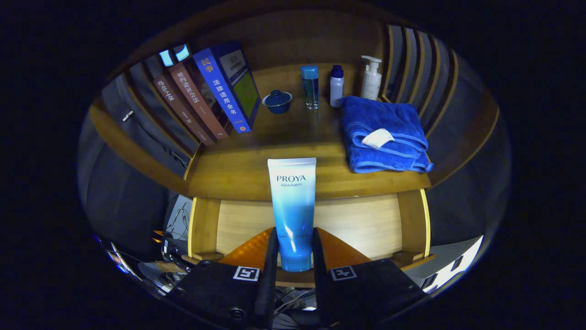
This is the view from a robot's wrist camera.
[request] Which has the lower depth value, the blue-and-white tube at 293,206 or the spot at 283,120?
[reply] blue-and-white tube at 293,206
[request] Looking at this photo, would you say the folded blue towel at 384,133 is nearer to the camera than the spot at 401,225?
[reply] Yep
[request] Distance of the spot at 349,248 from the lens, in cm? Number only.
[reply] 9
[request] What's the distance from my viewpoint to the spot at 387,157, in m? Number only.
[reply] 0.22
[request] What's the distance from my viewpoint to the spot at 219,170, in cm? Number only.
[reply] 30
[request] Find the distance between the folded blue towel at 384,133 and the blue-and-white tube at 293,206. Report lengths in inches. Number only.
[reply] 8
